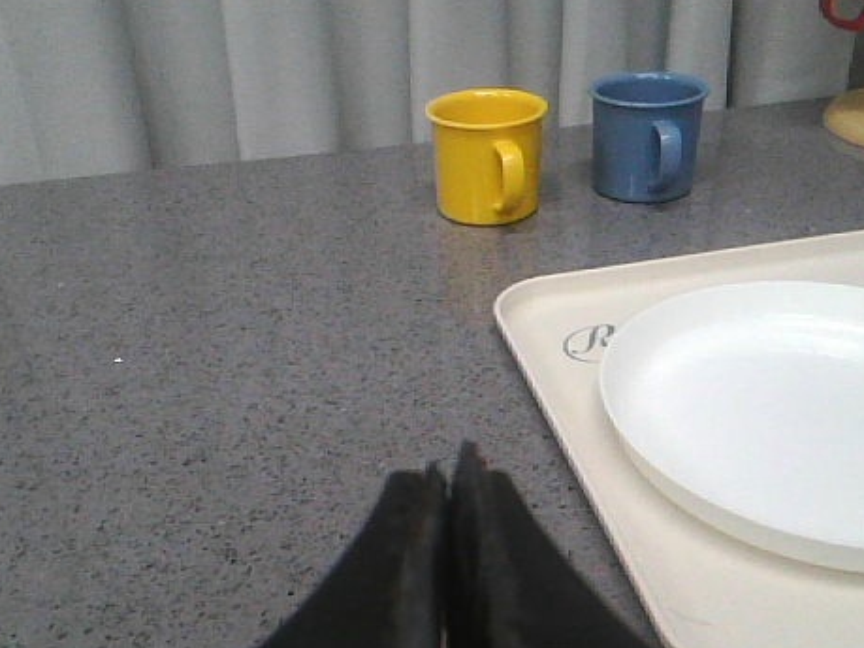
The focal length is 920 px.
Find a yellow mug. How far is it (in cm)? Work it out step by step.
Location: (486, 125)
Edges: (435, 156), (539, 156)
Apparent span = 539 - 435 = 104 px
True span ~ 6.6 cm
Depth = focal length * true span / apparent span = 920 * 6.6 / 104 = 58.4 cm
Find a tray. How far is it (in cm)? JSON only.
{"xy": [776, 631], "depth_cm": 29.6}
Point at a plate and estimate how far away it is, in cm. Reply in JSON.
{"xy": [842, 426], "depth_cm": 38.4}
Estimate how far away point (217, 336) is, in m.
0.477
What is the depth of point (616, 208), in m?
0.608
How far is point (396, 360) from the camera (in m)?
0.450
